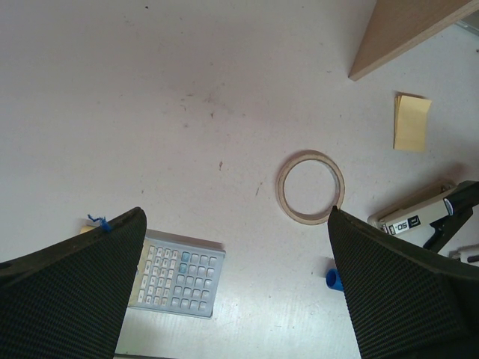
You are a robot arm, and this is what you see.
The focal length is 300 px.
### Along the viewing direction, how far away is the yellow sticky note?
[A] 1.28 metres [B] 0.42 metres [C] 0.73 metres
[B] 0.42 metres

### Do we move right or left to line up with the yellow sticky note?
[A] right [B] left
[A] right

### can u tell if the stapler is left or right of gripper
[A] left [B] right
[B] right

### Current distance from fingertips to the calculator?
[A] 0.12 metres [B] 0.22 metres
[B] 0.22 metres

